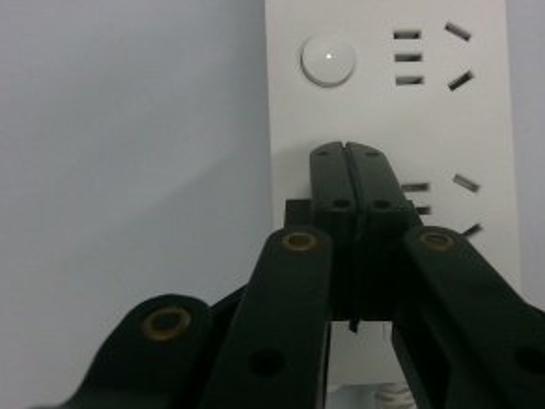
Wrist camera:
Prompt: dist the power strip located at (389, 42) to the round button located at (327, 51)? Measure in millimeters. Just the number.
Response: 18

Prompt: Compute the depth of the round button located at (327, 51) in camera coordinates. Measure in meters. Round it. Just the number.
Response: 0.11

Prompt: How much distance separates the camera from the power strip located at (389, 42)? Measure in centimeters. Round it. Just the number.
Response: 11

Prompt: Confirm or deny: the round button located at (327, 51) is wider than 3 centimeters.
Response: Nope

